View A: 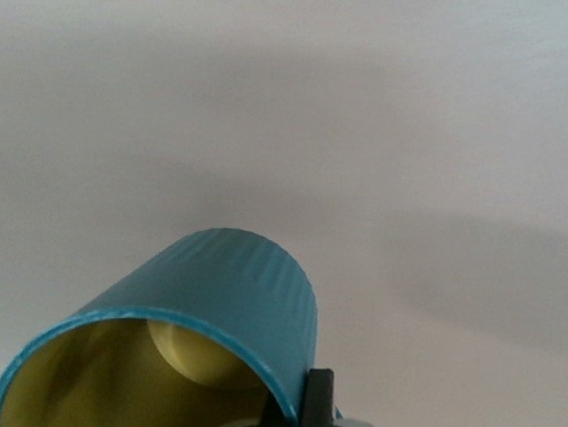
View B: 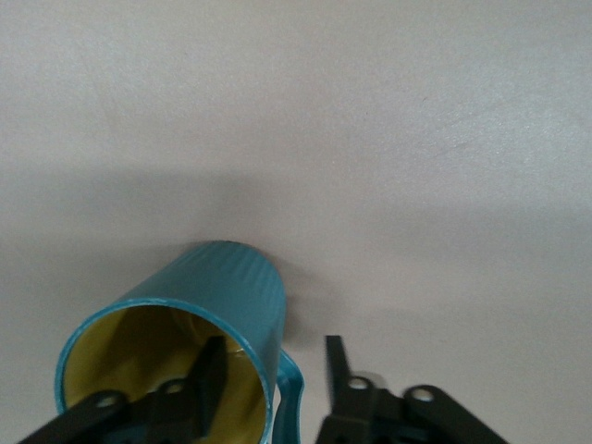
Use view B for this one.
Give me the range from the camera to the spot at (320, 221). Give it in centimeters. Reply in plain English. 21.1 centimetres.
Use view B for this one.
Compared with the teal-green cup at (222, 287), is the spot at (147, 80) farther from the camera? yep
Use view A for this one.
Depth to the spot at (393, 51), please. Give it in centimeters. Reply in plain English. The camera is 31.6 centimetres from the spot at (393, 51).
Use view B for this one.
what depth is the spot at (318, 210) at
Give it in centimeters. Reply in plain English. Depth: 21.0 centimetres.
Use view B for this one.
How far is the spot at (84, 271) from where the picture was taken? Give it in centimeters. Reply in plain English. Roughly 21.9 centimetres.
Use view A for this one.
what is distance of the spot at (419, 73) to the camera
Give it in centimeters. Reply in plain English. It's roughly 31.7 centimetres from the lens.
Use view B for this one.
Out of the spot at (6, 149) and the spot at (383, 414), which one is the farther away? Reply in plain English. The spot at (6, 149) sits farther back.
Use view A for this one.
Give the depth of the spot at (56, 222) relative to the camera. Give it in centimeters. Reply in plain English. 41.1 centimetres or so.
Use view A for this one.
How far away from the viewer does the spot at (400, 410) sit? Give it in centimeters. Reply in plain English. 39.9 centimetres from the camera.
